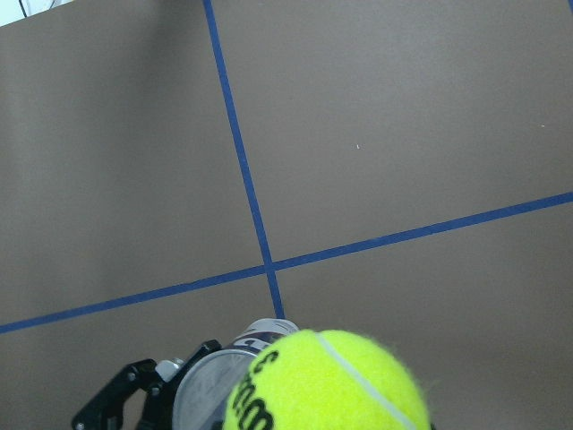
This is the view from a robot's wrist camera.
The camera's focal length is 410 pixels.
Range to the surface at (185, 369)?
28.8 cm, roughly.
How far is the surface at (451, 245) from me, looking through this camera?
44.4 cm.
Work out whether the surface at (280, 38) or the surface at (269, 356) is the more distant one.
The surface at (280, 38), by depth.
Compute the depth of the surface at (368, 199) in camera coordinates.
Estimated at 46.3 cm.
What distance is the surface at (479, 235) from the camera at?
It's 44.1 cm away.
